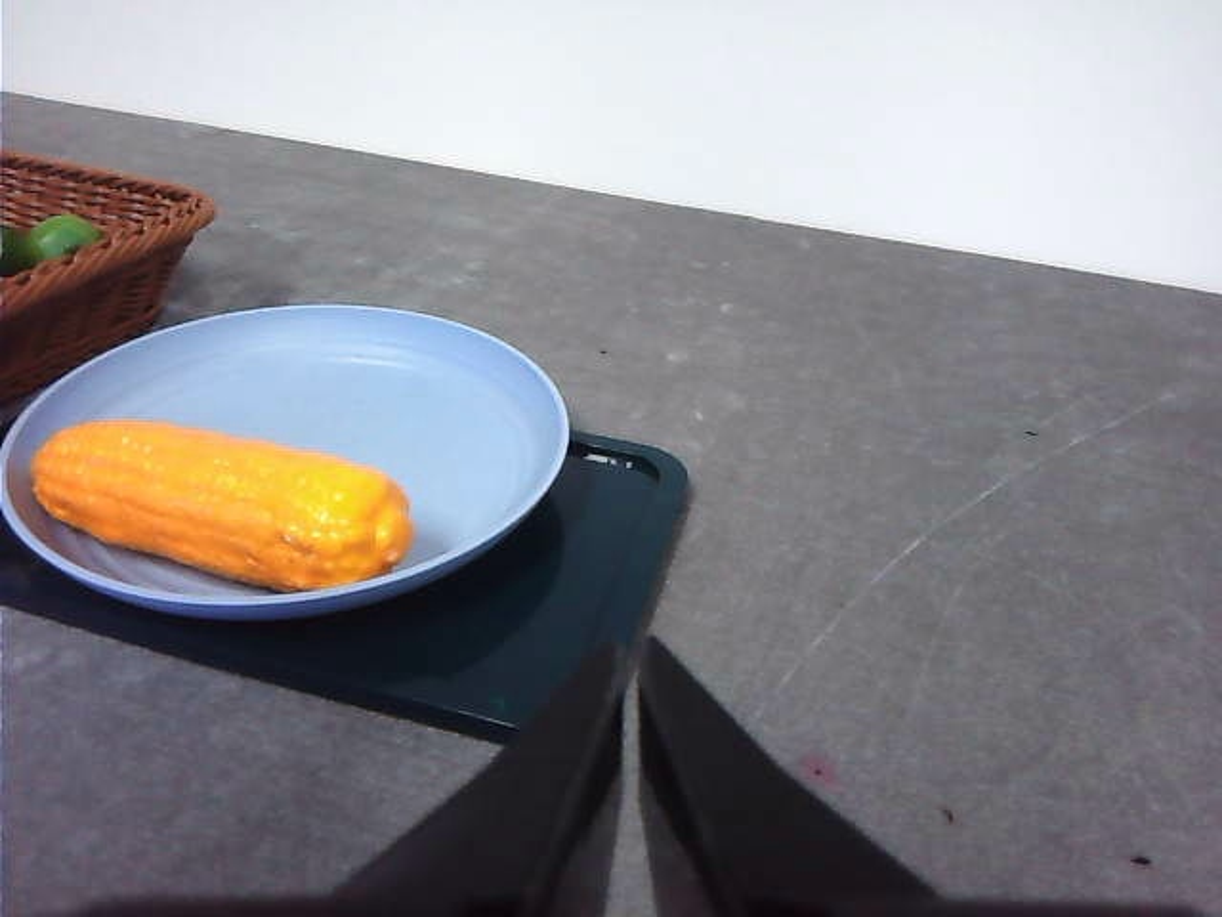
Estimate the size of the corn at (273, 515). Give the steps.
Real size: about 12.9 cm
Edges: (33, 466), (409, 544)
Size in pixels = sqrt((409 - 33)^2 + (544 - 466)^2) = 384 px
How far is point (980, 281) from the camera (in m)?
0.628
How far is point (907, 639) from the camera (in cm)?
30.5
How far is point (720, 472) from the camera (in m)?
0.385
